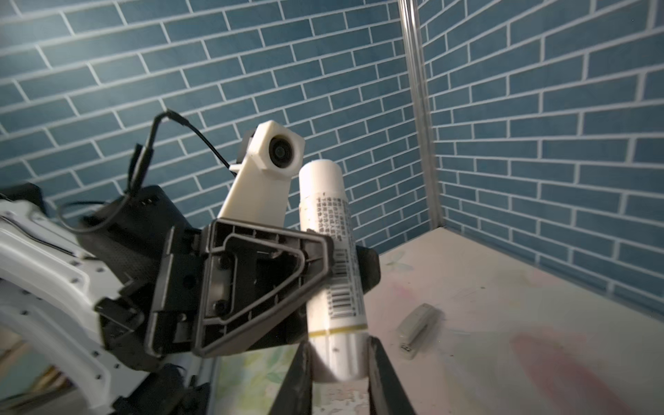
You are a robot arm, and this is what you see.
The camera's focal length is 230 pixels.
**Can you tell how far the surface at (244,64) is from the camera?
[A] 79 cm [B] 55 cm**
B

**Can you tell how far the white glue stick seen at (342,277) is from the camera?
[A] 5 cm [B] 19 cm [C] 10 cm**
C

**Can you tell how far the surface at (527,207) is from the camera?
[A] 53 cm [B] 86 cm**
A

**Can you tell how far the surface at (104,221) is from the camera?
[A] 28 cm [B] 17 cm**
B

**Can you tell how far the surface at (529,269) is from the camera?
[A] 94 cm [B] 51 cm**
B

